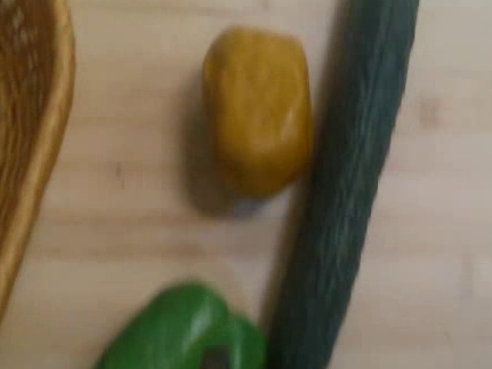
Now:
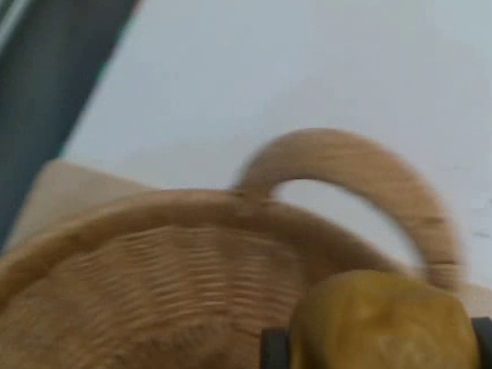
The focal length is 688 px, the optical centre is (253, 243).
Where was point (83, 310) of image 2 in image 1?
out of view
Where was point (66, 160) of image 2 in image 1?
out of view
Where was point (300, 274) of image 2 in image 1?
out of view
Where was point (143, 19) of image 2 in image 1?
out of view
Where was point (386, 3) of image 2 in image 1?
out of view
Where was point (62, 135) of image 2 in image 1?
out of view
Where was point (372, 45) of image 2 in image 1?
out of view
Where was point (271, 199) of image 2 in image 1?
out of view
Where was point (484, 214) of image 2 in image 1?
out of view
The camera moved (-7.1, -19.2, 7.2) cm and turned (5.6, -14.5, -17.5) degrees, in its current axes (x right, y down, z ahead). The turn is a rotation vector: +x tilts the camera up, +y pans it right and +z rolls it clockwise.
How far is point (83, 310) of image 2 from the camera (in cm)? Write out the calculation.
Same point in image 1: out of view, so can't triangulate
Depth by eye ≈ 35.2 cm
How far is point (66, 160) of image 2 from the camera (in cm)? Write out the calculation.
Same point in image 1: out of view, so can't triangulate
Depth by eye ≈ 42.2 cm
